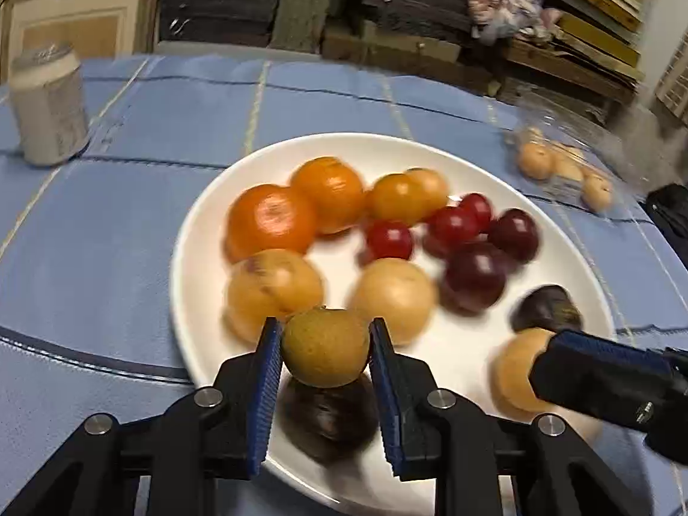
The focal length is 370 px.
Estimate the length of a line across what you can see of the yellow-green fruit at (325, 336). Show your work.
Actual size ≈ 2.6 cm
Edge pixels: (325, 307), (325, 388)
Size in the image = 388 - 307 = 81 px
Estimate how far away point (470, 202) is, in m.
0.23
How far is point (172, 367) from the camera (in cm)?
15.5
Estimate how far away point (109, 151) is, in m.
0.26
